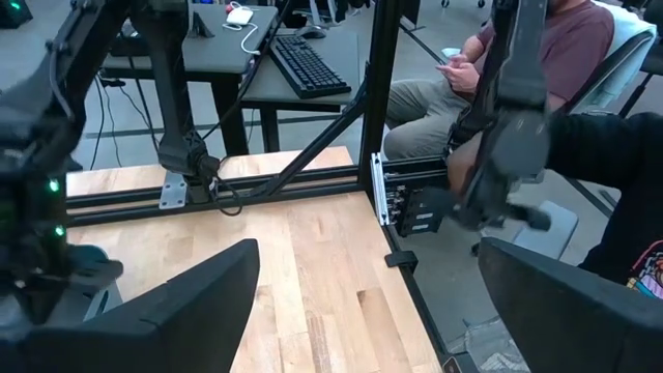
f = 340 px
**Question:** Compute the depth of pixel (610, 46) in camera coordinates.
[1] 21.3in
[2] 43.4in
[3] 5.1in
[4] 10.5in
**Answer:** 2

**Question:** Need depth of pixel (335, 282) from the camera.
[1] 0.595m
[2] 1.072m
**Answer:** 1

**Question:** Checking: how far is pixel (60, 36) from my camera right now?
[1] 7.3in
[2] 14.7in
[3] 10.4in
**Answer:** 2

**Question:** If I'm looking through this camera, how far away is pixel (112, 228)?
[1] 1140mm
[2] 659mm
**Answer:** 2

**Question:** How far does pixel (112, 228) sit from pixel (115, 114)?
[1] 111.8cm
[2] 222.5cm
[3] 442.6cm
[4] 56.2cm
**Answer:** 2

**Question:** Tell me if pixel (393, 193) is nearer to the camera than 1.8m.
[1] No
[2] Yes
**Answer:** 2

